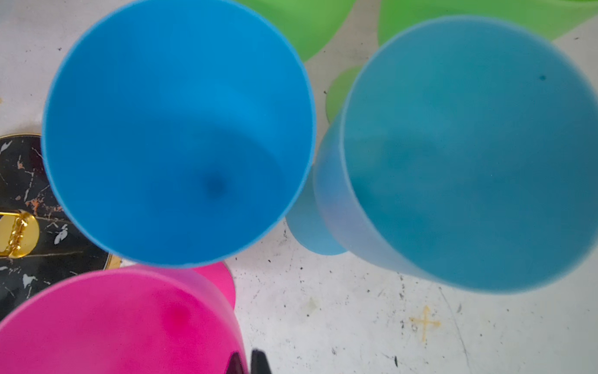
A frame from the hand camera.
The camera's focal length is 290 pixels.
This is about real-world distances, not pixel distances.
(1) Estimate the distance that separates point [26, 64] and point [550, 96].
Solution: 0.361 metres
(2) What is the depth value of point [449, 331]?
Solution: 0.262 metres
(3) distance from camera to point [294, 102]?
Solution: 0.106 metres
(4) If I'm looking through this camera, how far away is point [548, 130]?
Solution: 0.122 metres
